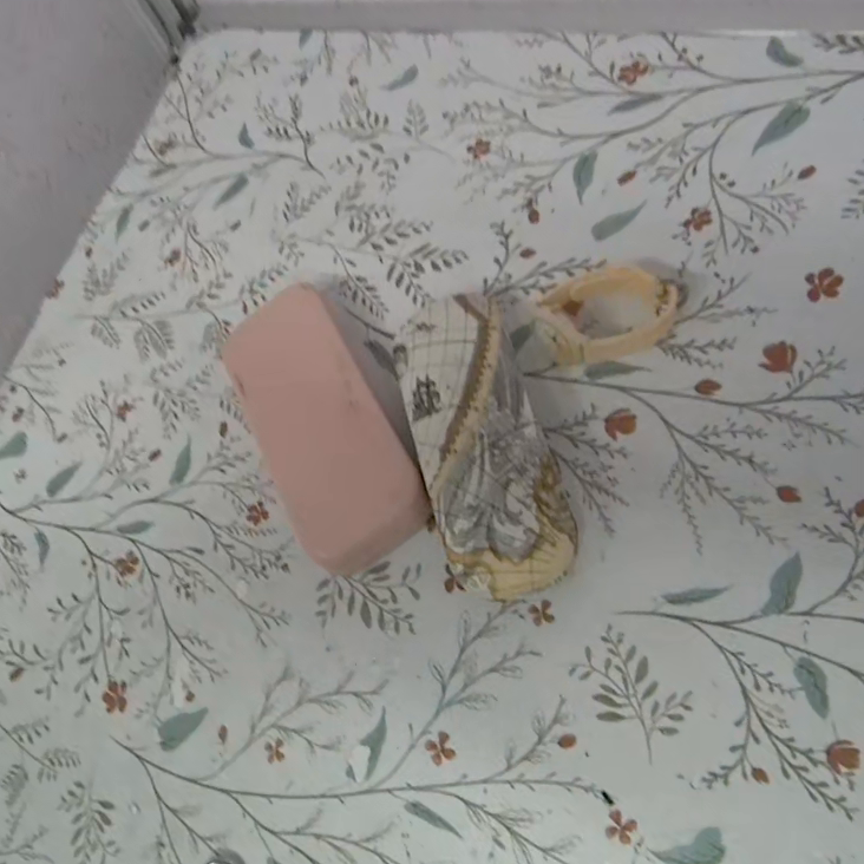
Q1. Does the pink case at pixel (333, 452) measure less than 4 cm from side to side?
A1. no

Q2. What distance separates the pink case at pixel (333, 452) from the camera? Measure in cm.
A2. 41.1 cm from the camera.

